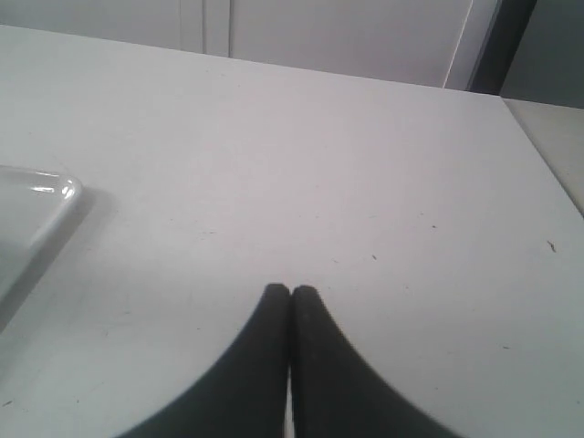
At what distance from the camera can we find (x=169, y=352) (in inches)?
11.14

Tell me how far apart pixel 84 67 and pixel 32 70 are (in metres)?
0.062

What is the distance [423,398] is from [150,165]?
1.038 feet

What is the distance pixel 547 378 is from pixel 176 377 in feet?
0.785

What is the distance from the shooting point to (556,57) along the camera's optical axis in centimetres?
94.0

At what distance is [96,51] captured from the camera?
66.1 cm

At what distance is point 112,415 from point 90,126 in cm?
33.6

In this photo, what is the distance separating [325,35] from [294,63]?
10.1 cm

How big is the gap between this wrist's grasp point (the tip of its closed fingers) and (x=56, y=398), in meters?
0.202

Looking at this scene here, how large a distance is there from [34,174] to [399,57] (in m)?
0.902

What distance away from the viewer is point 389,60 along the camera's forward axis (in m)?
1.091

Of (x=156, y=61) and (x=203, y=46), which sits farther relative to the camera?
(x=203, y=46)

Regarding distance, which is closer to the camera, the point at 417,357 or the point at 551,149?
the point at 417,357

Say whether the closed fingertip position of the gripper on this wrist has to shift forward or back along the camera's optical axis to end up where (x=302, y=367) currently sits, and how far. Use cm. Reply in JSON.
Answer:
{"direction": "back", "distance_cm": 3.9}

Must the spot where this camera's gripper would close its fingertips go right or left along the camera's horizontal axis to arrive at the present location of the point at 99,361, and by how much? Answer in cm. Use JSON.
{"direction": "left", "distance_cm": 11.5}

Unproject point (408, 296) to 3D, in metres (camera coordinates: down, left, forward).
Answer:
(0.073, -0.089, 0.343)

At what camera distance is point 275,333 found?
0.089 m

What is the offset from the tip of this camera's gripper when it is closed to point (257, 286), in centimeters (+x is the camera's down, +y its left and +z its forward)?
(3.2, 2.4, 21.4)

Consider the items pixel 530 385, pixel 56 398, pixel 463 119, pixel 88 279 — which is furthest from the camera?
pixel 463 119

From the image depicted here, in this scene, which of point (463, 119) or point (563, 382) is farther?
point (463, 119)

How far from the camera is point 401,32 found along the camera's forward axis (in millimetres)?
1053

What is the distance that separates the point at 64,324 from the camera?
0.956 ft

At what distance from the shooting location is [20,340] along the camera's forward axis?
0.914 ft

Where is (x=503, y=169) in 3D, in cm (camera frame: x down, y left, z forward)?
(-3.5, -24.0, 51.2)

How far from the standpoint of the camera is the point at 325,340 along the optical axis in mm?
87

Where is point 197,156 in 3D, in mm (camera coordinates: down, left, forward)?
(-46, 97, 467)

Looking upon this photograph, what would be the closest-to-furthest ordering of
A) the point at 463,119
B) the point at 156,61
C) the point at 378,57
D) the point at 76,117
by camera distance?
1. the point at 76,117
2. the point at 463,119
3. the point at 156,61
4. the point at 378,57
